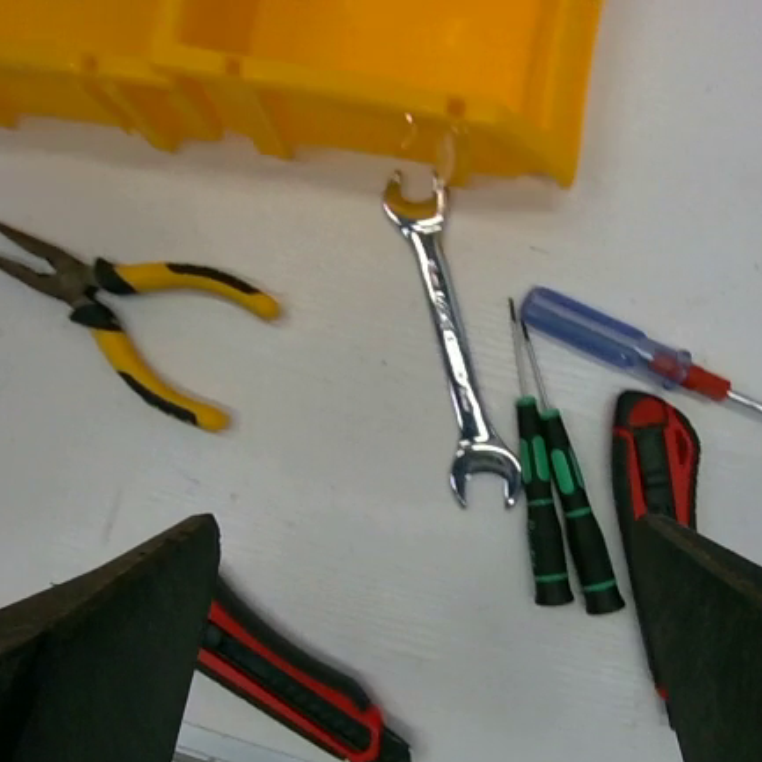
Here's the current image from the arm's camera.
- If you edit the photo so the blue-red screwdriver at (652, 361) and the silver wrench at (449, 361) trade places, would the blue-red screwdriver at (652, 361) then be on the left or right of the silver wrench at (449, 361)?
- Left.
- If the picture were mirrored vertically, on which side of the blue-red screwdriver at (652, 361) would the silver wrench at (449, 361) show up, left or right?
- Left.
